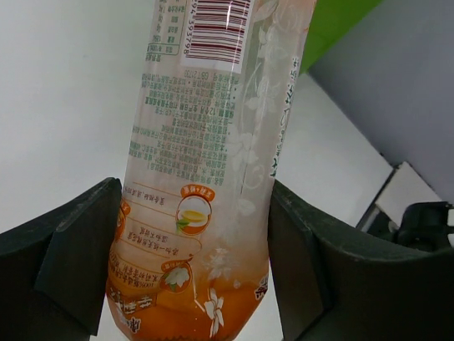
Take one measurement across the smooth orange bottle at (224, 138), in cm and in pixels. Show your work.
Physical size ≈ 5.5 cm
Edge pixels: (133, 124), (280, 148)
Apparent size = √((280 − 133)² + (148 − 124)²) = 149 px
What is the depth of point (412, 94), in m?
0.694
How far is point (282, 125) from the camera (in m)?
0.120
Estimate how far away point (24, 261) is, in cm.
6.9
